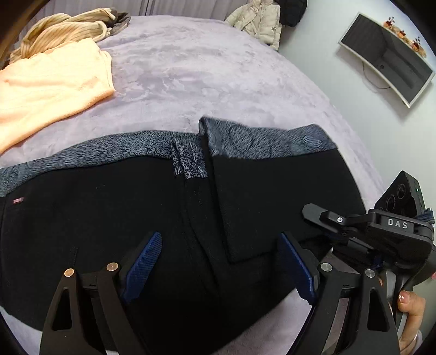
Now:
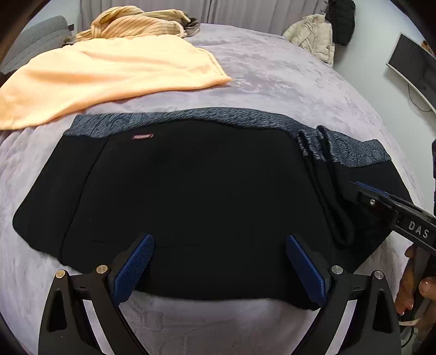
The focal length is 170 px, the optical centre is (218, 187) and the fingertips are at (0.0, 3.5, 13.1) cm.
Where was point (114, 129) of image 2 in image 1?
[9, 187]
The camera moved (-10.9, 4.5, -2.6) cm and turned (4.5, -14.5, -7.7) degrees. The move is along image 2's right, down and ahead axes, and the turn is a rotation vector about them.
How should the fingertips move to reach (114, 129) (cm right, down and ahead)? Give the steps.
Same point in image 1: (9, 187)
Lens distortion: too large to triangulate
Estimated depth ~ 17.1 cm
Right of the camera ~ -12.9 cm
Down from the camera ~ -7.1 cm
From the fingertips = (right, down, depth) - fingertips = (-12.9, -7.1, 17.1) - (0.0, 3.5, 13.1) = (-12.9, -10.6, 4.0) cm
Between the fingers? no
